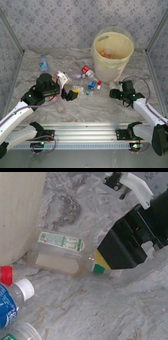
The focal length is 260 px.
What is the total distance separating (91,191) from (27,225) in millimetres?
293

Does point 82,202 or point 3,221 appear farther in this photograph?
point 82,202

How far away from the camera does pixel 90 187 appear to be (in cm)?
68.1

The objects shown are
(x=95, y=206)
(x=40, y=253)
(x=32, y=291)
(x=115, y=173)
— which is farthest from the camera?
(x=95, y=206)

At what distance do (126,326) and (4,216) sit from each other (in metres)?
0.251

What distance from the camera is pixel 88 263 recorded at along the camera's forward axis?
19.50 inches

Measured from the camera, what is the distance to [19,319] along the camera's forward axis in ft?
1.280

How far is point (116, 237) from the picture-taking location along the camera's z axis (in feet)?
1.132

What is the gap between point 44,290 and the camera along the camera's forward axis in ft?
1.430

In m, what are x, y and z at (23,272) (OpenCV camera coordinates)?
(-0.107, 0.029, 0.453)

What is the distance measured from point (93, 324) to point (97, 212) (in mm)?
288

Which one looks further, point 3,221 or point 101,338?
point 101,338

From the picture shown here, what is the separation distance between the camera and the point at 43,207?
1.920 feet

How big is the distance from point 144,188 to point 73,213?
25.4 centimetres

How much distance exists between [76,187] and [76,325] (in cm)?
38.3

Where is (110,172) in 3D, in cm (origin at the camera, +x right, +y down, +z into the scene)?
(3.5, -11.1, 35.9)

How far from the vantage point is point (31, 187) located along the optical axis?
370 millimetres

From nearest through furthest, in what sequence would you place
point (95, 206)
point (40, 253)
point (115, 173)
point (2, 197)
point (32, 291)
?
1. point (2, 197)
2. point (115, 173)
3. point (32, 291)
4. point (40, 253)
5. point (95, 206)

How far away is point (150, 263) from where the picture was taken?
53.2cm

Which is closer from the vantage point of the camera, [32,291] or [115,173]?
[115,173]

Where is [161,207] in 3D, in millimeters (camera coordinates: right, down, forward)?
(97, -60, 343)

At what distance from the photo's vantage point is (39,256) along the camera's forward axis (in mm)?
445

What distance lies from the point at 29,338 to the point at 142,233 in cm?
19.6
